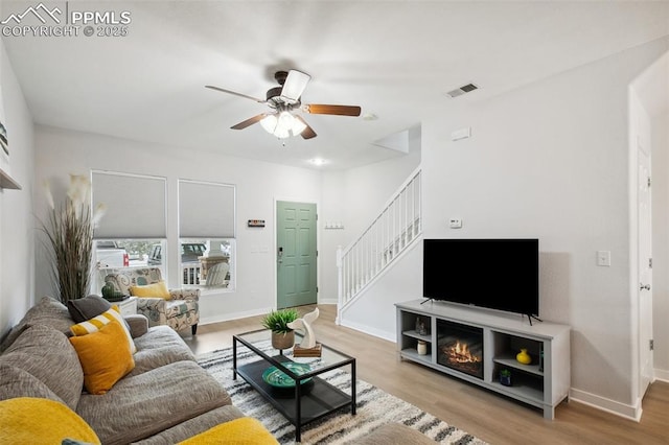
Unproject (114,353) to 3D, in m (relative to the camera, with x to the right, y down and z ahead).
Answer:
(-1.40, 0.83, 2.07)

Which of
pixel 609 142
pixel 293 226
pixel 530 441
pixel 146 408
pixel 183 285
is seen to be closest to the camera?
pixel 146 408

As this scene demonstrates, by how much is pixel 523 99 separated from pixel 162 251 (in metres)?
4.86

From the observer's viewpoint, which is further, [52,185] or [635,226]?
[52,185]

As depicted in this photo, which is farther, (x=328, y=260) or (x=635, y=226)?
(x=328, y=260)

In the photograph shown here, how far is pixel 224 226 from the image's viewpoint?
211 inches

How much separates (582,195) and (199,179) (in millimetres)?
4817

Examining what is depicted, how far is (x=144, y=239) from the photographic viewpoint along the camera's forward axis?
4609 millimetres

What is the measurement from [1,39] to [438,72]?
3154 mm

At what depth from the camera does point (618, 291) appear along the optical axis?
8.08 feet

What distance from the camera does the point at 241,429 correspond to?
4.19 ft

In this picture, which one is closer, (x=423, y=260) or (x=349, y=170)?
(x=423, y=260)

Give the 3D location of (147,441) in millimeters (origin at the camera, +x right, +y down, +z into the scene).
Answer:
(-853, 1001, 1491)

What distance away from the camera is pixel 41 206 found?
3852 mm

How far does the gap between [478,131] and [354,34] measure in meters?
1.79

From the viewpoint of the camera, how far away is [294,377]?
7.04 ft

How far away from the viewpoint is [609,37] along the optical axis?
2.26 meters

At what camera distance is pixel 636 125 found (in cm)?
258

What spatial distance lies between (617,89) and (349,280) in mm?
3933

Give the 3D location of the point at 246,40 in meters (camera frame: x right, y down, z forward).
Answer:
(-0.61, -1.25, 2.24)

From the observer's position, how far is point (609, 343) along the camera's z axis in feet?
8.17

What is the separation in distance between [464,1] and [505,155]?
164 cm

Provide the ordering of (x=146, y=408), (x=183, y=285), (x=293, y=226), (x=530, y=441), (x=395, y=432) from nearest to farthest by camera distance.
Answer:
(x=395, y=432)
(x=146, y=408)
(x=530, y=441)
(x=183, y=285)
(x=293, y=226)
